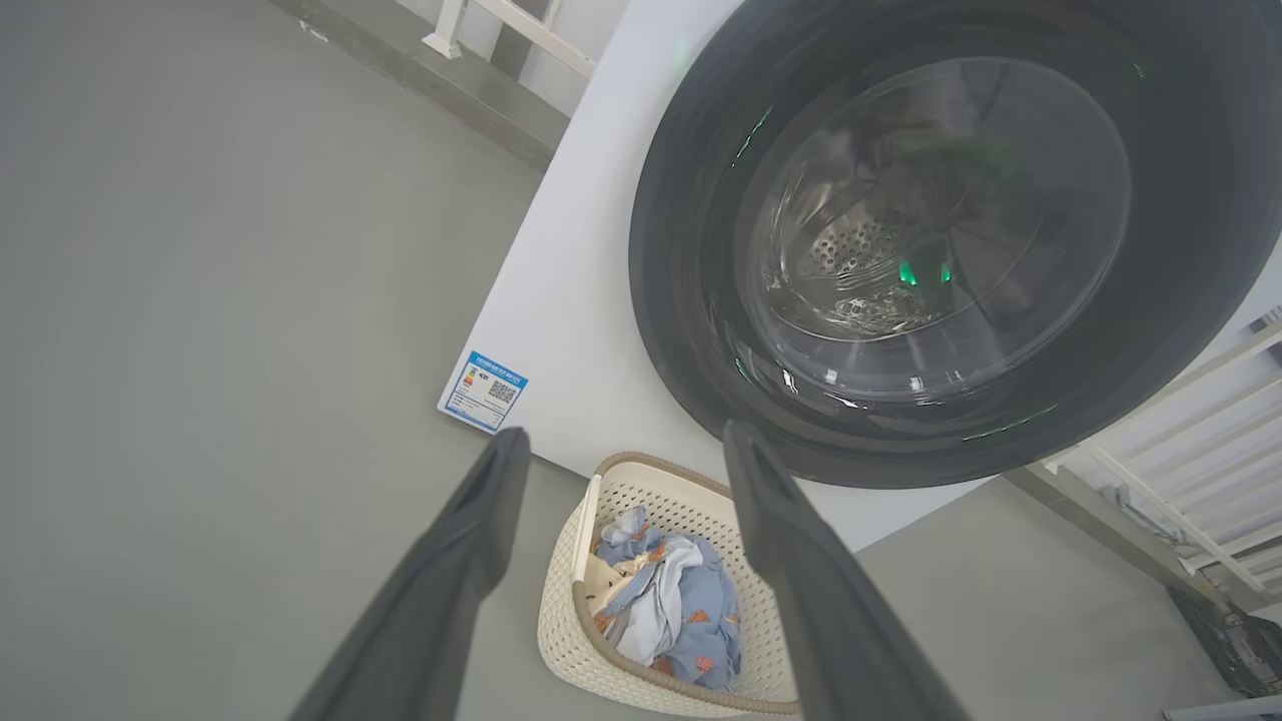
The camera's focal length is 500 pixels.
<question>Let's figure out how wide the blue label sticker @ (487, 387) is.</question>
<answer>Roughly 6.3 centimetres.</answer>
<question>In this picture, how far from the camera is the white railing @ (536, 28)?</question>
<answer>Roughly 93.7 centimetres.</answer>
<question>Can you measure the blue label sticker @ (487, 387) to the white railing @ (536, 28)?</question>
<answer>Roughly 77.1 centimetres.</answer>
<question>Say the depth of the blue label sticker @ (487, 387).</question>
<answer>Roughly 53.5 centimetres.</answer>
